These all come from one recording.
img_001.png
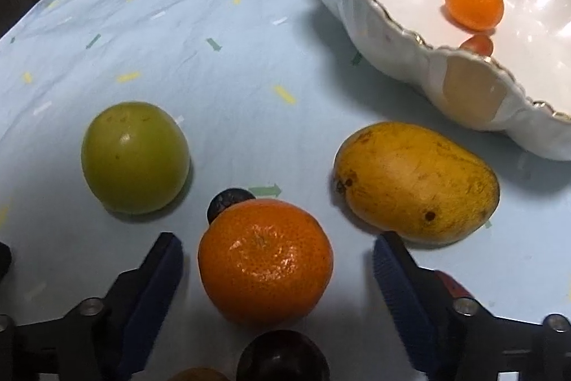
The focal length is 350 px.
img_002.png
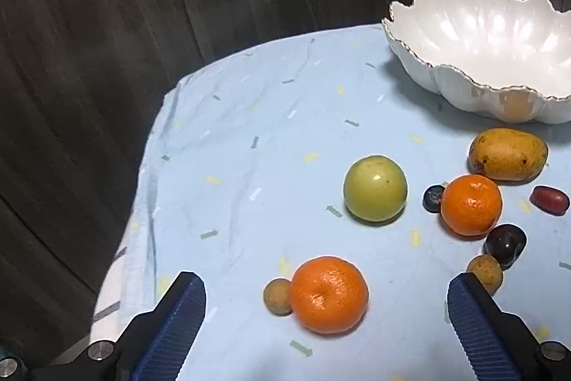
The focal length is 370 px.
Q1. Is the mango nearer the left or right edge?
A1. right

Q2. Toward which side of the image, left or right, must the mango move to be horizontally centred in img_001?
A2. left

